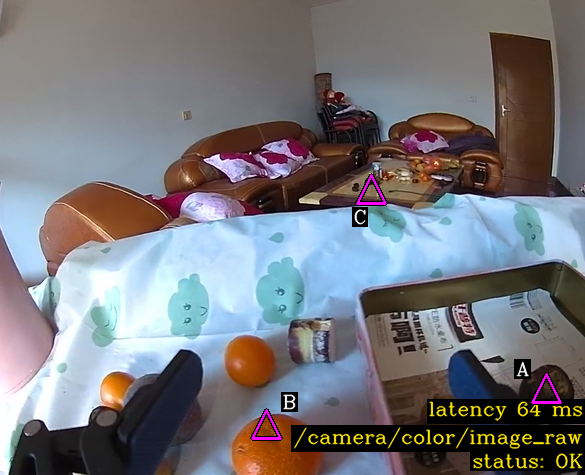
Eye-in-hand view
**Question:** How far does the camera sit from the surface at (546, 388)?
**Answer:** 12 cm

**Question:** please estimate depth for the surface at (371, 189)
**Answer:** 175 cm

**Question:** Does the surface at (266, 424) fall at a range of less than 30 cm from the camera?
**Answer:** yep

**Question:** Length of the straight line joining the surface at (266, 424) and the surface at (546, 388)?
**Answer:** 16 cm

